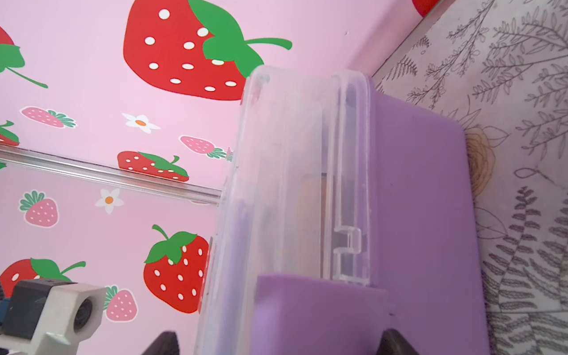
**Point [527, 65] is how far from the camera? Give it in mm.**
148mm

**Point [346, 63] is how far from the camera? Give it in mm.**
333mm

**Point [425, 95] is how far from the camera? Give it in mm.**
220mm

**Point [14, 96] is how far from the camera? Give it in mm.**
502mm

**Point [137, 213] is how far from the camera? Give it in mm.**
762mm

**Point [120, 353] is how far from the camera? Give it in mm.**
668mm

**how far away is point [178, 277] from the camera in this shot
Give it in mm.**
749mm

